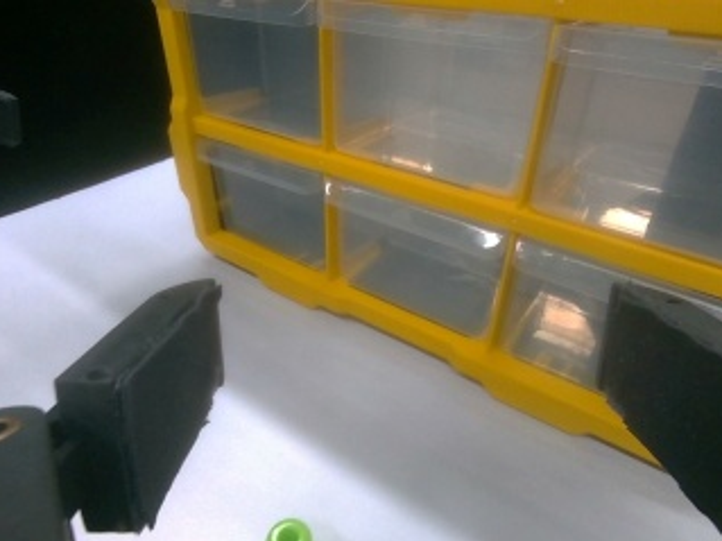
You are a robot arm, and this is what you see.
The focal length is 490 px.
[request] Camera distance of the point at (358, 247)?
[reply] 32.6 centimetres from the camera.
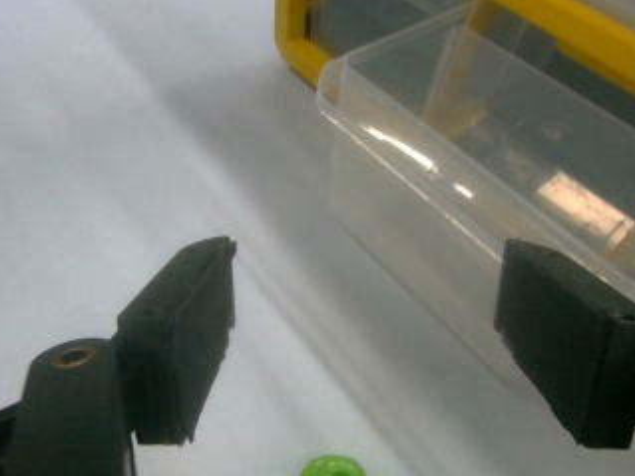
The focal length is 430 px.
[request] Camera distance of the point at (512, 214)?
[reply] 11.9 centimetres from the camera.
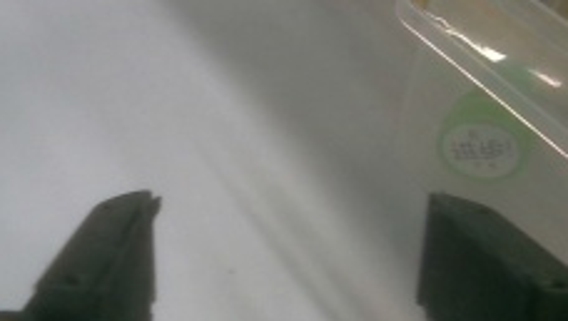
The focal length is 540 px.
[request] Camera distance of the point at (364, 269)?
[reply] 18.4 centimetres from the camera.
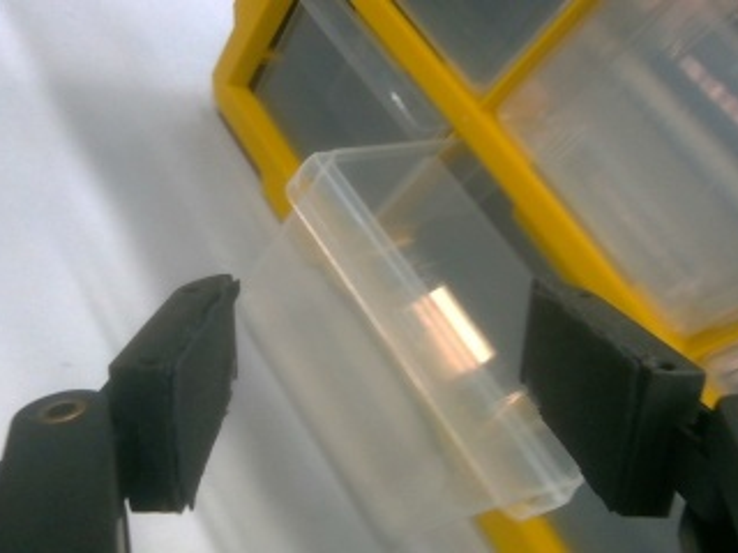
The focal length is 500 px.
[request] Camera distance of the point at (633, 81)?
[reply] 18.4 centimetres from the camera.
